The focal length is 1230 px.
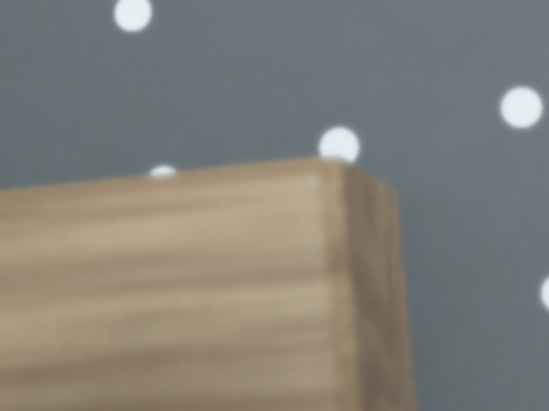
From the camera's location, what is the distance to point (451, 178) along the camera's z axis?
120 millimetres

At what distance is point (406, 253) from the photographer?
121 mm

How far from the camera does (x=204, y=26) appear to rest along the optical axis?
127mm

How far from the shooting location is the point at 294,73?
12.4cm
